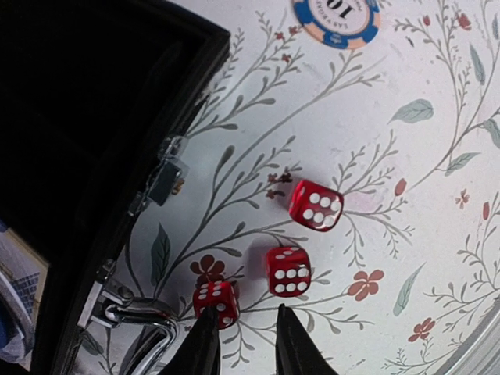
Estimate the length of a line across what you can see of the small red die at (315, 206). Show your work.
Real span ≈ 1.5 cm
Edges: (307, 226), (324, 186)
Span in pixels = sqrt((324 - 307)^2 + (226 - 186)^2) = 43 px
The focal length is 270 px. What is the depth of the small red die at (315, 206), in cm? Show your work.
Distance = focal length * real span / span in pixels = 270 * 1.5 / 43 = 9.4 cm
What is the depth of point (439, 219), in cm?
10.9
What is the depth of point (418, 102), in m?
0.101
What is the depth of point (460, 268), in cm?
11.4
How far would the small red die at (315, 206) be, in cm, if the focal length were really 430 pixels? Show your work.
Distance = focal length * real span / span in pixels = 430 * 1.5 / 43 = 15.0 cm
